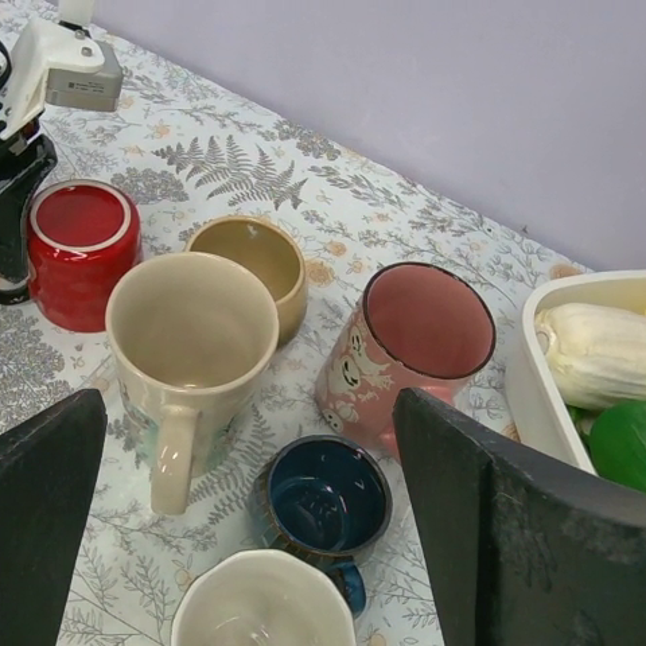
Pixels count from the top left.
Left/right direction to push the red mug seen at [85, 249] to the pink mug seen at [419, 333]: right.
As seen in the photo, from the gripper the handle seen at [181, 417] is off to the left.
Sliding the red mug seen at [85, 249] over to the handle seen at [181, 417] would move it in the image in this vertical direction: down.
